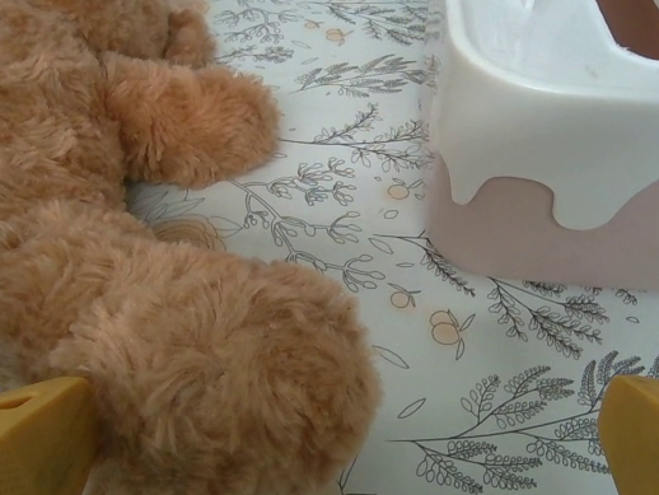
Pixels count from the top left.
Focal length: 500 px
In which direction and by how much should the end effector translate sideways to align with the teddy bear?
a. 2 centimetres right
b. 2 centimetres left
b.
